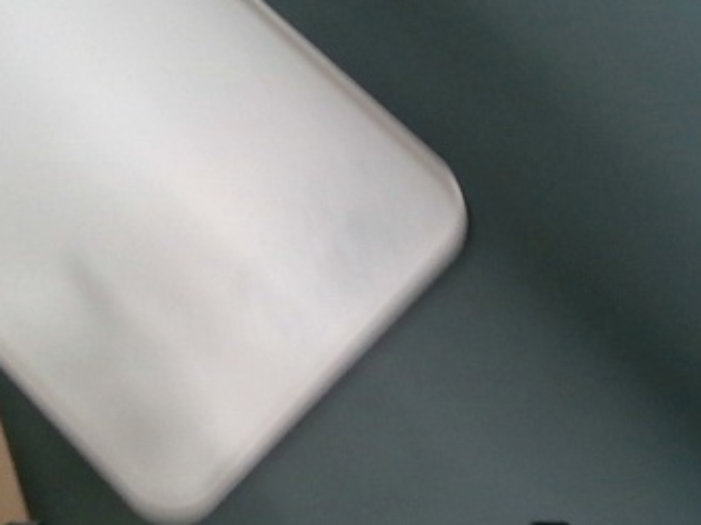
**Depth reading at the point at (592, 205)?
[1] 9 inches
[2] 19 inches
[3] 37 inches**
[2] 19 inches

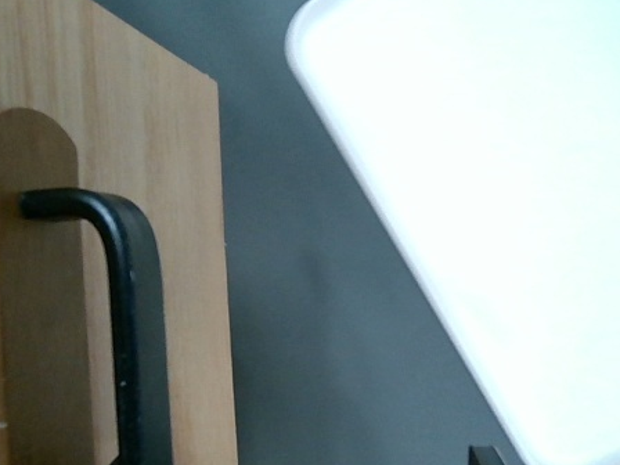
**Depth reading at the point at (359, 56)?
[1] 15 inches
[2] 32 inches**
[1] 15 inches

